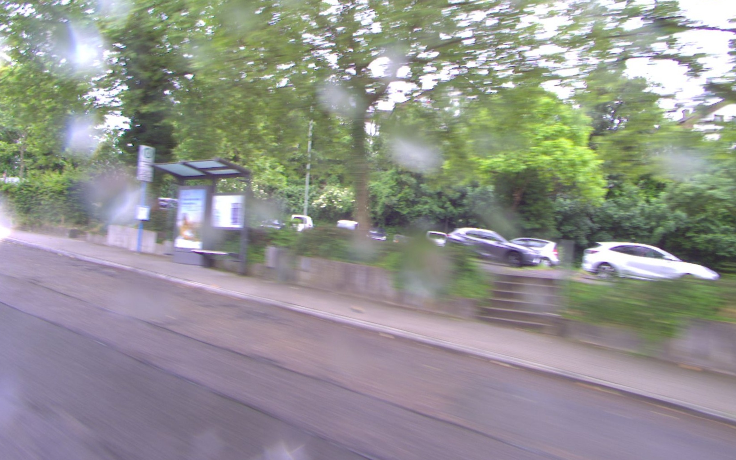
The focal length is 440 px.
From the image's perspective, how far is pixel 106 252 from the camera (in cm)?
1511

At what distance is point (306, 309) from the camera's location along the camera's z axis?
28.3 feet

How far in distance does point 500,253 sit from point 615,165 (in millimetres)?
7579

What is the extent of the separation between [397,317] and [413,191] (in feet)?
103

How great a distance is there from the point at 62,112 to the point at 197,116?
14.4ft

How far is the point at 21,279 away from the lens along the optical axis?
918cm

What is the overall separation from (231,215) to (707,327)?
11.3 m

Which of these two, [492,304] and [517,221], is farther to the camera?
[517,221]

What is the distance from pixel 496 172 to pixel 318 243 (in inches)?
603

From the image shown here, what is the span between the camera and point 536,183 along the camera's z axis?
83.0ft

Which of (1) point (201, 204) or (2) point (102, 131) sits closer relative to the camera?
(1) point (201, 204)

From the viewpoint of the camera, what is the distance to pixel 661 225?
121 feet

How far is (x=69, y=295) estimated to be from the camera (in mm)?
7891

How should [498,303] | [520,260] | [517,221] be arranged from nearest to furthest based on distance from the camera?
[498,303]
[520,260]
[517,221]

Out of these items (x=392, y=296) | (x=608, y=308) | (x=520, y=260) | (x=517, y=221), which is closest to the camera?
(x=608, y=308)

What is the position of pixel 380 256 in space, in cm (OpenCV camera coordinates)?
(31, 64, 1083)

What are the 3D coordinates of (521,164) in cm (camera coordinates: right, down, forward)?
(782, -323, 2248)

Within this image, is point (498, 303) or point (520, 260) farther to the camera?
point (520, 260)

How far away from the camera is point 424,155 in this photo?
15939 mm

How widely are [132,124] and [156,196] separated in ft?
8.46

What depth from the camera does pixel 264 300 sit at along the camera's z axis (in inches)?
365

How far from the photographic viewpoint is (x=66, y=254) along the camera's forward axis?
46.1 ft

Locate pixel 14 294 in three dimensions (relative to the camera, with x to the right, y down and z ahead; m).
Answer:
(-5.83, 1.03, 7.48)
